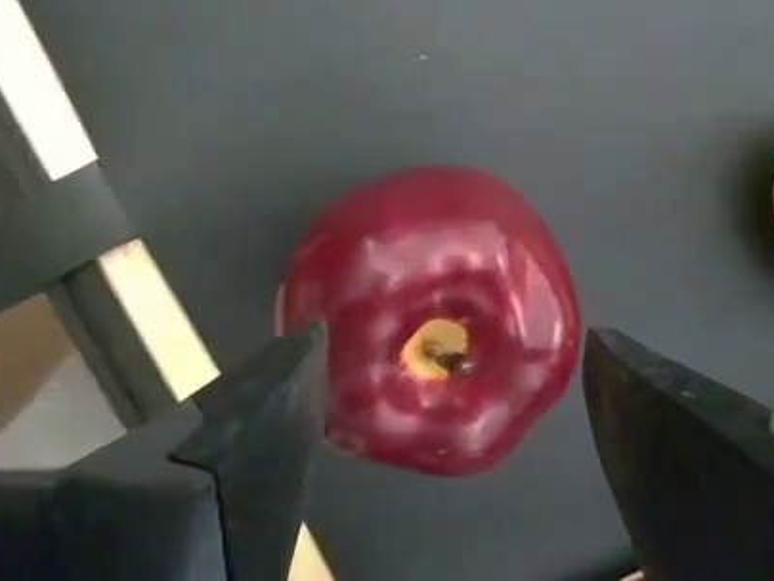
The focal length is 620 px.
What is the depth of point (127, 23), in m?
0.179
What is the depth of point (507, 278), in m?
0.118
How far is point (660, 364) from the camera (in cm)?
8.8
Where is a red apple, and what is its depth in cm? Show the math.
Position in the image: (430, 318)
Opposite edges: (370, 184), (496, 461)
Size in pixels = √((496 − 370)² + (461 − 184)²) = 304 px
Real size ≈ 6.3 cm
Distance from the camera = focal length × real size ÷ size in pixels = 620 × 6.3 ÷ 304 = 12.8 cm
